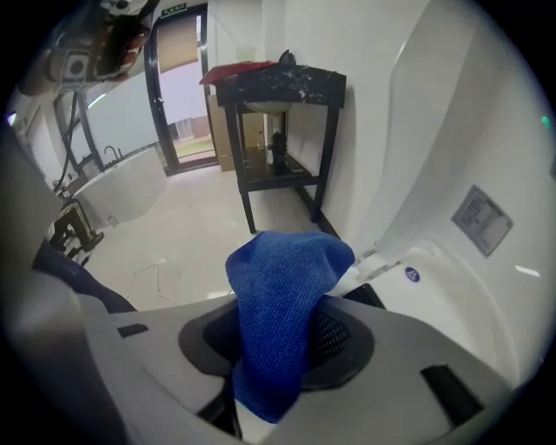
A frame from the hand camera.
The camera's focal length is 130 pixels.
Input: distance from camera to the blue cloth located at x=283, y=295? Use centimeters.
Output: 8.1
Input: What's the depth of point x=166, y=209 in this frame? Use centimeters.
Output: 125.6
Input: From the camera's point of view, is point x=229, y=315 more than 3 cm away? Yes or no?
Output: Yes.
